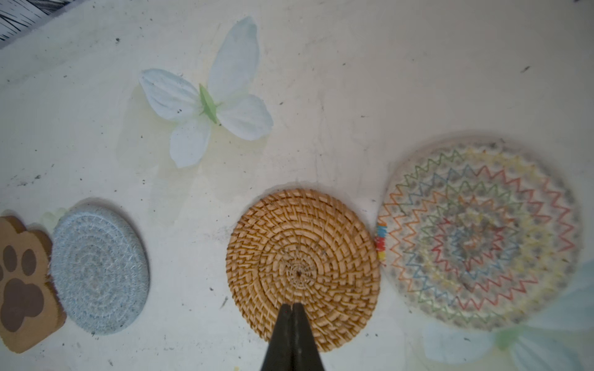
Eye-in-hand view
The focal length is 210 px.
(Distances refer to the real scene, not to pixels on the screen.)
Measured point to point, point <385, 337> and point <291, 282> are 7 centimeters apart.
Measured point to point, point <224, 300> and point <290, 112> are 14 centimeters apart.
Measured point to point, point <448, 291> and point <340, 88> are 14 centimeters apart.
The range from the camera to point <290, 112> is 15 centimeters.
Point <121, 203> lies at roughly 18 centimeters from the camera.
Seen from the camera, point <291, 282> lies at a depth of 15 centimeters.
